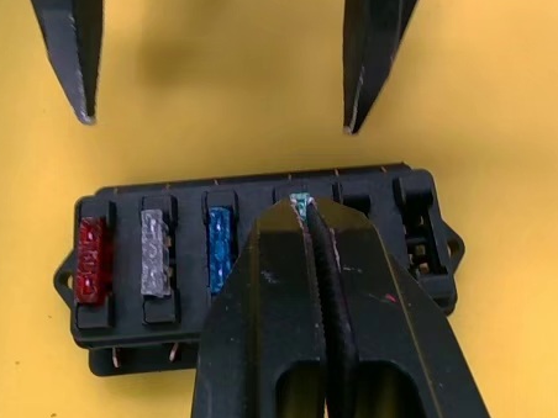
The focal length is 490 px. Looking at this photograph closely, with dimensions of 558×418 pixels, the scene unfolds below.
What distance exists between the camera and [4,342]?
13.4cm

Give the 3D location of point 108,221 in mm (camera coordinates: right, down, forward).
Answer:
(-41, 3, 115)

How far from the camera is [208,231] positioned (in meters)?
0.116

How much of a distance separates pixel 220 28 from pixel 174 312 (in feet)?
0.330

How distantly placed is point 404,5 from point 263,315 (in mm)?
94

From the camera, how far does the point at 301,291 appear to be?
6.8cm

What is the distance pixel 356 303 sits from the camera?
0.066m

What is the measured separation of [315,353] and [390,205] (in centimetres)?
6.6

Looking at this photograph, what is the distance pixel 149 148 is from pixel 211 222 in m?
0.049

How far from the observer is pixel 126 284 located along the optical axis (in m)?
0.114

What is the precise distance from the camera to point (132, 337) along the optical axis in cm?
11.1

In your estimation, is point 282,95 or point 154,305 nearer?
point 154,305

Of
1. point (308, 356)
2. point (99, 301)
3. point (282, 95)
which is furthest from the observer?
point (282, 95)

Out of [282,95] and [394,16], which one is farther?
[282,95]

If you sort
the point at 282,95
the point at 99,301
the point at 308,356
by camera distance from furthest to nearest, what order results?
1. the point at 282,95
2. the point at 99,301
3. the point at 308,356

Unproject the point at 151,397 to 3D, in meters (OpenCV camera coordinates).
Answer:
(-0.035, 0.051, 0.133)

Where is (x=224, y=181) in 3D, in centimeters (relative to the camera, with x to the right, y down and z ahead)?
(-1.6, -0.8, 13.7)

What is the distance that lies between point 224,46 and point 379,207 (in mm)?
81

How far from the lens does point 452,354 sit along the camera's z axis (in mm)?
63

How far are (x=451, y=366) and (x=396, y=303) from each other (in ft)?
0.033

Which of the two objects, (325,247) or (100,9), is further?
(100,9)

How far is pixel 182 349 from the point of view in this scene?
0.400ft

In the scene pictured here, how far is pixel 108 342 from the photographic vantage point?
113 millimetres
